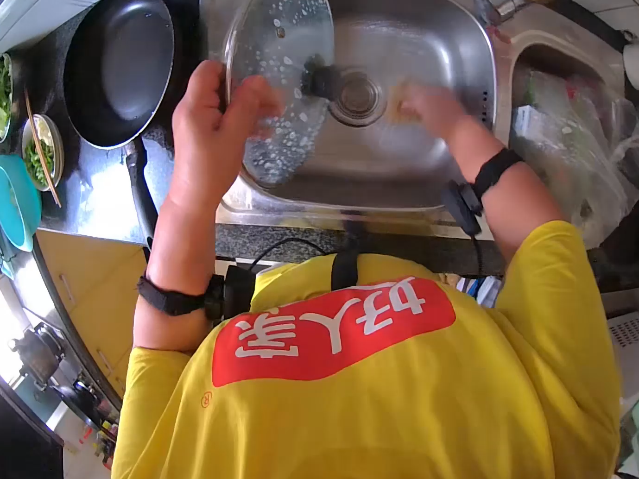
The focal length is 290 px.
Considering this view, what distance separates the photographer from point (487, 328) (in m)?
0.166

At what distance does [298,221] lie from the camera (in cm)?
41.9

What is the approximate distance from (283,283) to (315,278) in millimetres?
41

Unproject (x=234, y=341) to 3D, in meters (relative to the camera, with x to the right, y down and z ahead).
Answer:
(-0.068, 0.083, 0.214)

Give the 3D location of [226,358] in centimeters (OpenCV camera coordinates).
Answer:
(-7.1, 9.3, 20.1)

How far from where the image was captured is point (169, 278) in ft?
0.728

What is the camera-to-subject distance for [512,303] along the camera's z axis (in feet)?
0.635

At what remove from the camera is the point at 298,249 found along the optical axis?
17.37 inches

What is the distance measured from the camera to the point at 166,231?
0.691ft

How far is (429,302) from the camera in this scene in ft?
0.658

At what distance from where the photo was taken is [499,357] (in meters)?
0.145

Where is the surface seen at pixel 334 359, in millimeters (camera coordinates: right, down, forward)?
(12, 89, 200)

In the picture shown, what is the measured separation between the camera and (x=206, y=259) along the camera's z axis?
0.226 m
